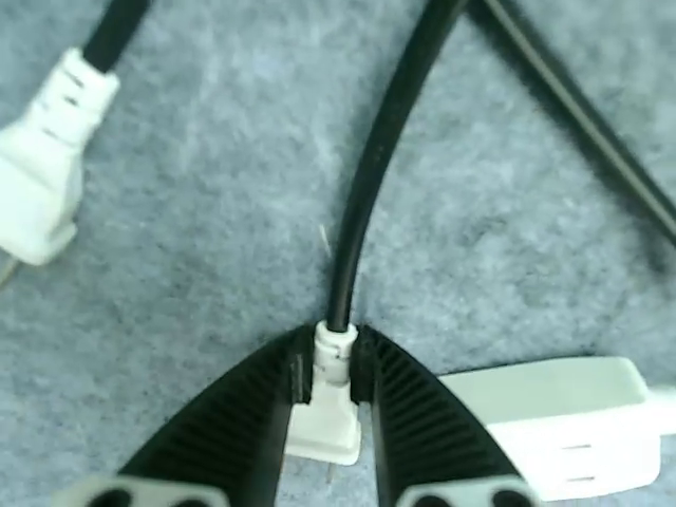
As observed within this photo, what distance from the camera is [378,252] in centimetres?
11.2

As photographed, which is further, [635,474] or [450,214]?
[635,474]

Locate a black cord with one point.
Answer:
[386,138]

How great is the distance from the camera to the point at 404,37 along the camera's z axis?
0.283ft

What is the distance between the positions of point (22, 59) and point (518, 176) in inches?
3.97

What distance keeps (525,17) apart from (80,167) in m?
0.093

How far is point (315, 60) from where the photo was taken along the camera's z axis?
0.089 meters

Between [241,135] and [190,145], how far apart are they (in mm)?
11

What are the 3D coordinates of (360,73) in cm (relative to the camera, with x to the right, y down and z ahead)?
(0.2, -3.4, 9.0)

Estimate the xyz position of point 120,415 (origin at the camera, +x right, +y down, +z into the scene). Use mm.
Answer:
(-72, 51, 150)

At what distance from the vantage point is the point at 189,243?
0.113m

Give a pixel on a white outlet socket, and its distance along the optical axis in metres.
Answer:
(565, 424), 0.118 metres

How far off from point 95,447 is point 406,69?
157 mm

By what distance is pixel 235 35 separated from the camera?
0.087 m

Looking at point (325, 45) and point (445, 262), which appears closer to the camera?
point (325, 45)

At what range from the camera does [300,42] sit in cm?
8.7

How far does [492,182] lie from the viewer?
0.099 m

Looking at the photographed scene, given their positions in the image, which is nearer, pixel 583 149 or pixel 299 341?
pixel 583 149

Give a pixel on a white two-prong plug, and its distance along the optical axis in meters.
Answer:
(325, 417), 0.128 meters

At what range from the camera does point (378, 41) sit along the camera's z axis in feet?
0.284
